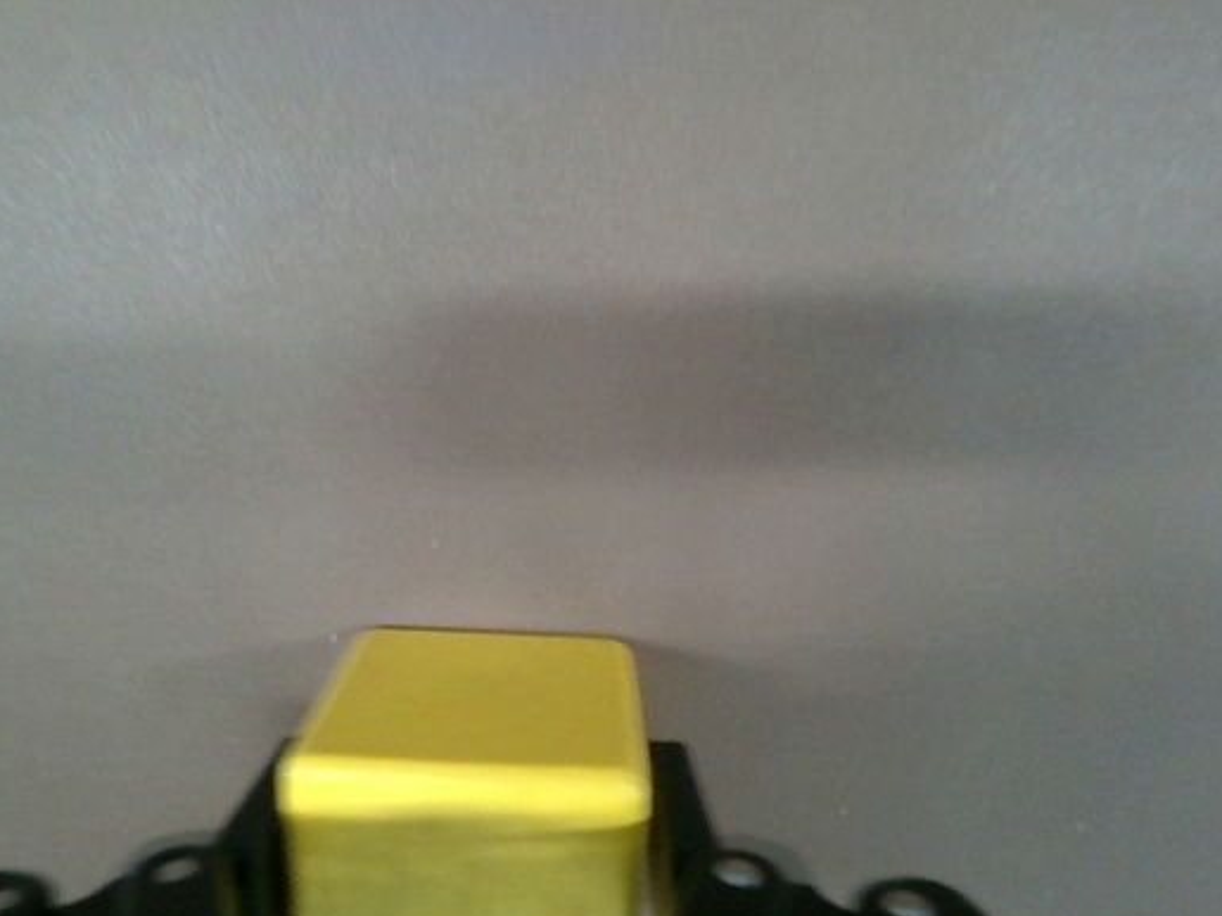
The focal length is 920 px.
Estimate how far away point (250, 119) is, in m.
0.153
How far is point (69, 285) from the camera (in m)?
0.159
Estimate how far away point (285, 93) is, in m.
0.152
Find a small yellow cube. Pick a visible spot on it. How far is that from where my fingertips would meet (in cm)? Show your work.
Where the fingertips would meet: pixel (491, 791), depth ≈ 16.4 cm
Small yellow cube: pixel (463, 784), depth ≈ 12.5 cm
Ahead = object depth − fingertip depth = 12.5 − 16.4 = -3.9 cm
Right of the fingertips ≈ -0.1 cm
Down from the fingertips ≈ -1.5 cm
Total distance = √(ahead² + right² + down²) = √((-3.9)² + (-0.1)² + (-1.5)²) = 4.2 cm
